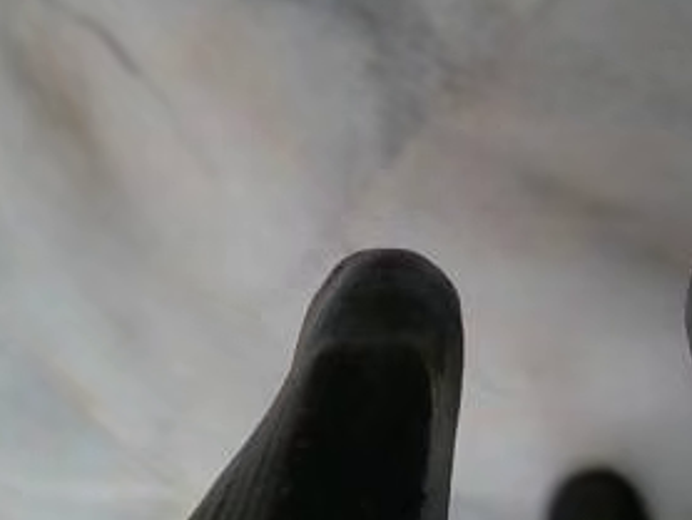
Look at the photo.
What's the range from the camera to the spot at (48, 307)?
716 mm, roughly.
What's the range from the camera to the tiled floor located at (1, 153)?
735 mm, roughly.
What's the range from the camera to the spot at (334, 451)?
67 mm, roughly.
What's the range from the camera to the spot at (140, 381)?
698 mm, roughly.
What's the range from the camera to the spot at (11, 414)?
714 mm, roughly.
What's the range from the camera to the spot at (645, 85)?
644 mm, roughly.
